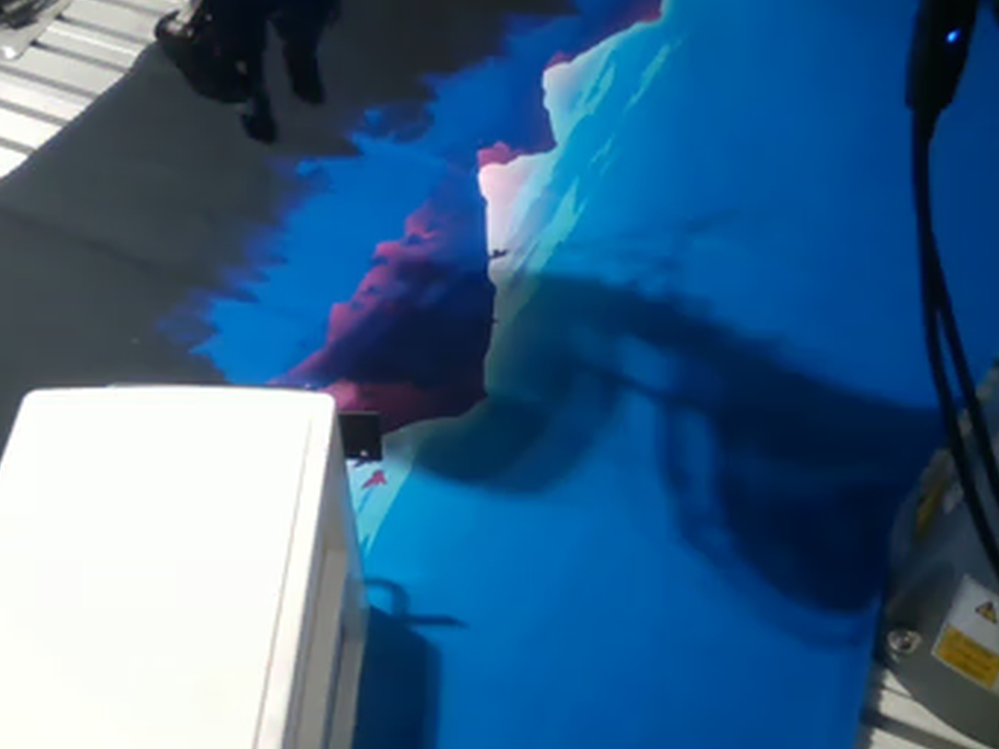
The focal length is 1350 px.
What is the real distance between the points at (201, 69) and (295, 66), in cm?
9.7
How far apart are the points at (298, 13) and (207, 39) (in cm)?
7.0
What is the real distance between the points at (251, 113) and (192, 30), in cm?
8.0
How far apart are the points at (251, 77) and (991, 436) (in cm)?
45.2
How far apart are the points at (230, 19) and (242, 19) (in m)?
0.008
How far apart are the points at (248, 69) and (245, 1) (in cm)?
4.0
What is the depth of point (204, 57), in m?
0.741
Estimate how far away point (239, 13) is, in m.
0.753
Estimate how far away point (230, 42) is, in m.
0.773
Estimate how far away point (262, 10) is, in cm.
75.8
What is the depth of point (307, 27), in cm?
80.3
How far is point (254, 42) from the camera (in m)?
0.763
